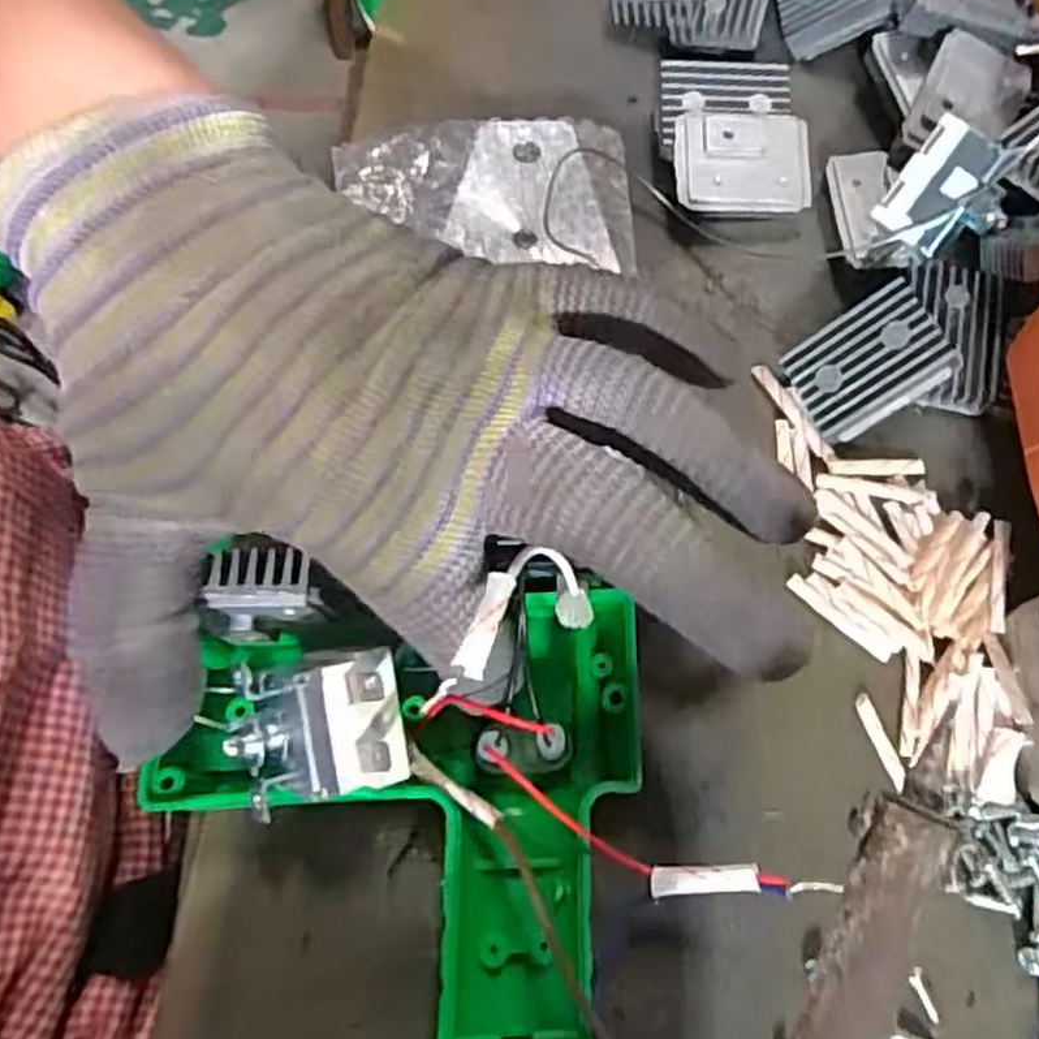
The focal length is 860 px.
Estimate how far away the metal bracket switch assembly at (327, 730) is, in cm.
19.2
